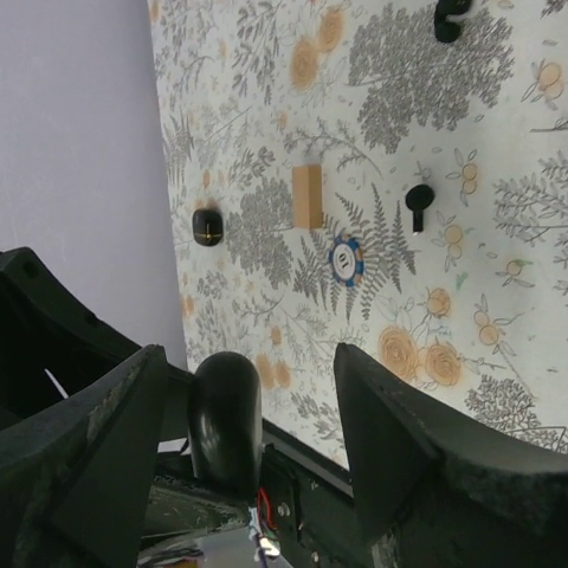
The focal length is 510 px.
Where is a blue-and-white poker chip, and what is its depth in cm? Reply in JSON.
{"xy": [343, 255], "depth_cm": 39.1}
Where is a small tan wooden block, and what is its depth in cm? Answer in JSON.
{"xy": [309, 213], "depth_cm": 40.9}
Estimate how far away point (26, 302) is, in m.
0.196
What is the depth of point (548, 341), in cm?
25.5
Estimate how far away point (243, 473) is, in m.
0.176
